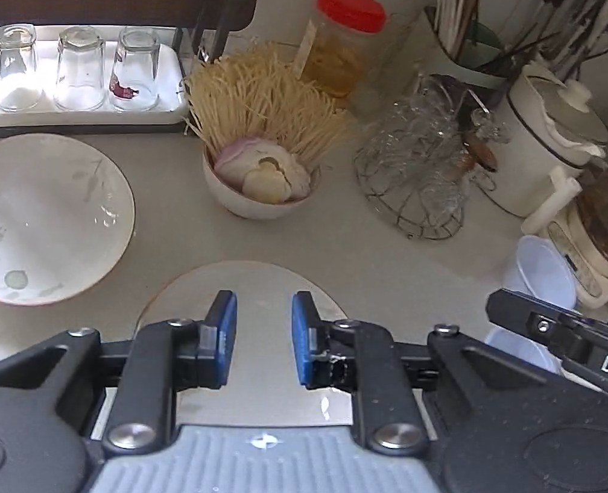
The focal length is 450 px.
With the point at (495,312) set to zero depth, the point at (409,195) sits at 313 mm.
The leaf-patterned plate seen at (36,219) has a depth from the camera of 367 mm.
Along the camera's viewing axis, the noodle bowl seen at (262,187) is 393 mm out.
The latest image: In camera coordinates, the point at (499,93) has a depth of 643 mm.
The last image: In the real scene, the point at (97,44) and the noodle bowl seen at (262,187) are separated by 243 mm, point to point.
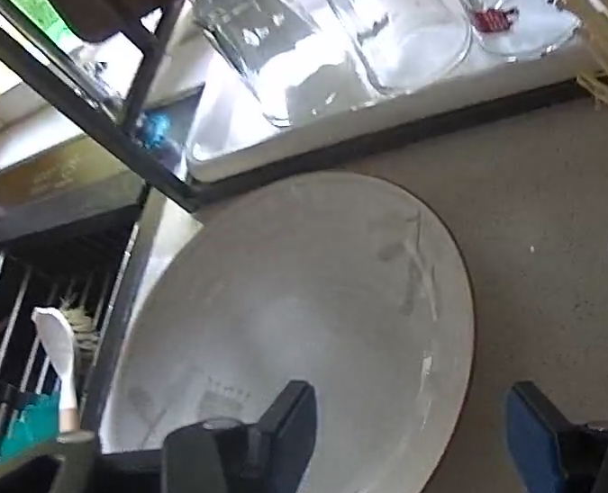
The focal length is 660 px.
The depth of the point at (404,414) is 257 mm.
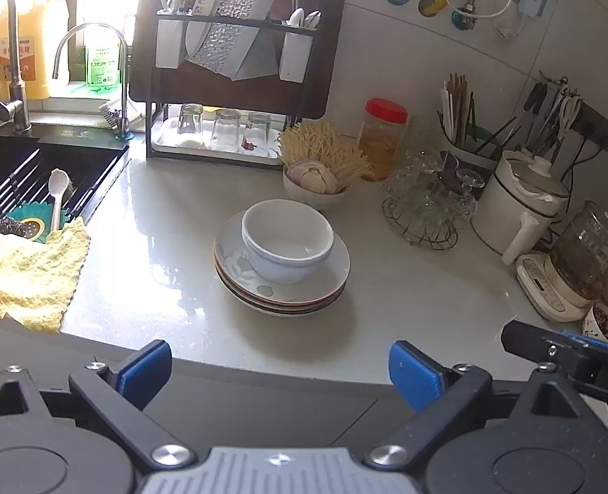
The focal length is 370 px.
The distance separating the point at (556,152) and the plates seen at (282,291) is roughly 772 mm.
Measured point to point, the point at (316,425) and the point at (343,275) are 235 mm apart.
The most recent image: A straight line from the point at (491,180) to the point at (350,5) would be 476 mm long.
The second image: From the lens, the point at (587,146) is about 270 mm away.
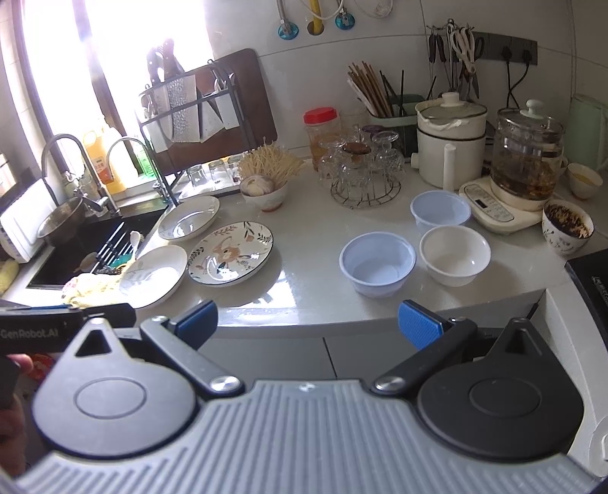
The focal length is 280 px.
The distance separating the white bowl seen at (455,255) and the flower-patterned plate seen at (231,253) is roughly 434 mm.
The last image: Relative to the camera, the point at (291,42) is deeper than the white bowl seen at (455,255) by 217 mm.
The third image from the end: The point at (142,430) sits 308 mm from the camera.
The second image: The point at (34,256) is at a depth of 578 mm.
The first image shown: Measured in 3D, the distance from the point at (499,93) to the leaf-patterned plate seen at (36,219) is 660 mm.
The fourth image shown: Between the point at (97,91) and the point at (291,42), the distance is 844 mm.
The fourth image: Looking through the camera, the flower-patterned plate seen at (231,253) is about 570 mm away.
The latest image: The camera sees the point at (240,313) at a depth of 451 mm.
